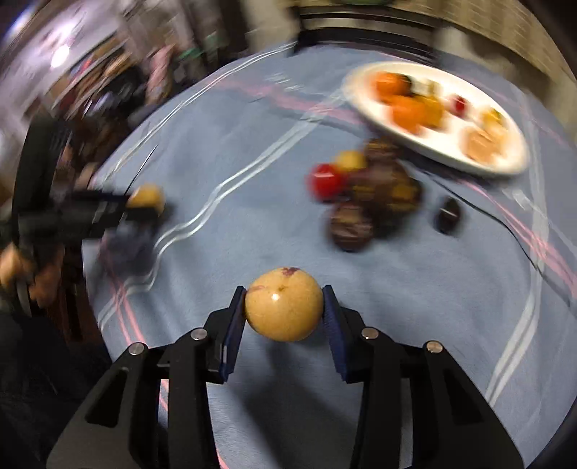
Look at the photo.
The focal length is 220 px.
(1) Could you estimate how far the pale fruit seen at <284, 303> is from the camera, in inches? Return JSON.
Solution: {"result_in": 4.0}
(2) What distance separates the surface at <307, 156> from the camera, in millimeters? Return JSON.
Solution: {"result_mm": 224}
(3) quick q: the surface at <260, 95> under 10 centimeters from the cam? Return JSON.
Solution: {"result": false}
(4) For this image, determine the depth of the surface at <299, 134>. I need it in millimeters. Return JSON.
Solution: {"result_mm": 244}
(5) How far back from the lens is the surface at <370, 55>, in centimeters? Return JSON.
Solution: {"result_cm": 34.2}
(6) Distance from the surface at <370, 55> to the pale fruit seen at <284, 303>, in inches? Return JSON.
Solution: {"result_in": 20.9}
